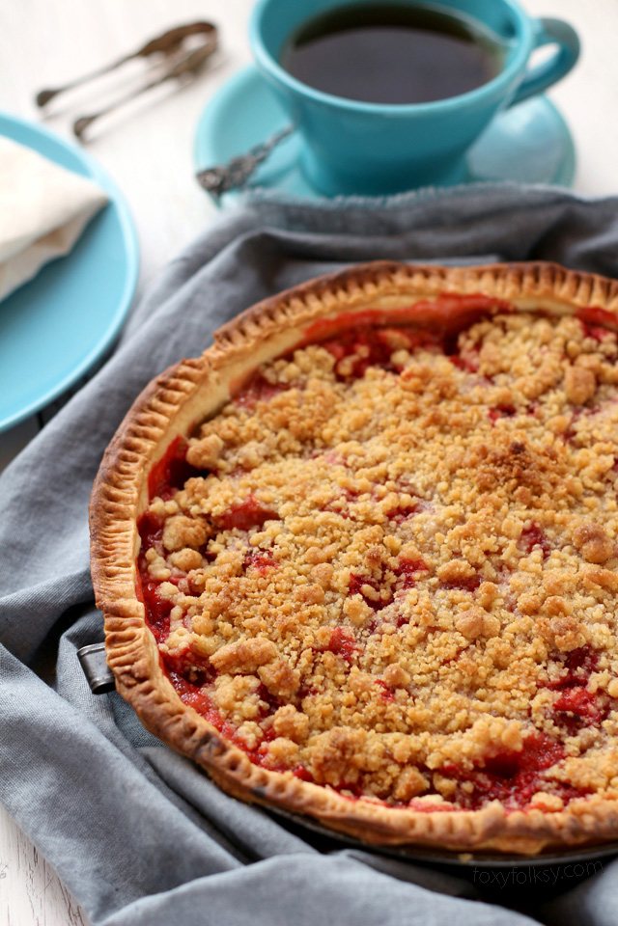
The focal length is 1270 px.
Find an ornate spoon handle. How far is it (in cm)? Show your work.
Location: (238, 167)
Edges: (205, 189), (294, 129)
Apparent span = √((294 − 205)² + (189 − 129)²) = 107 px
Physical span ≈ 4.2 cm
Depth = focal length × physical span ÷ apparent span = 1270 × 4.2 ÷ 107 = 49.9 cm
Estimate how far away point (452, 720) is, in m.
0.378
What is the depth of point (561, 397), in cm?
42.8
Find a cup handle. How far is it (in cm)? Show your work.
Location: (553, 62)
Edges: (514, 105), (567, 22)
Apparent span = √((567 − 514)² + (105 − 22)²) = 98 px
Physical span ≈ 3.8 cm
Depth = focal length × physical span ÷ apparent span = 1270 × 3.8 ÷ 98 = 49.2 cm
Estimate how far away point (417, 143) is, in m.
0.472
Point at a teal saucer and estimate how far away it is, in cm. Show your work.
Location: (488, 160)
Edges: (198, 131), (575, 154)
Apparent span = √((575 − 198)² + (154 − 131)²) = 378 px
Physical span ≈ 15.5 cm
Depth = focal length × physical span ÷ apparent span = 1270 × 15.5 ÷ 378 = 52.1 cm
